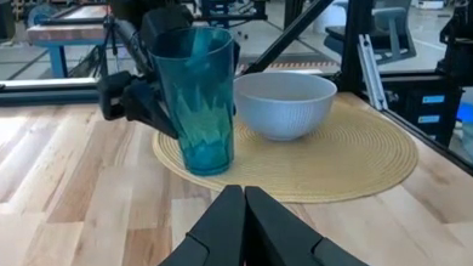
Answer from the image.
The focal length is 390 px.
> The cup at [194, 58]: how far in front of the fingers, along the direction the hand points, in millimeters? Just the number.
301
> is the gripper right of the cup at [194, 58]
Yes.
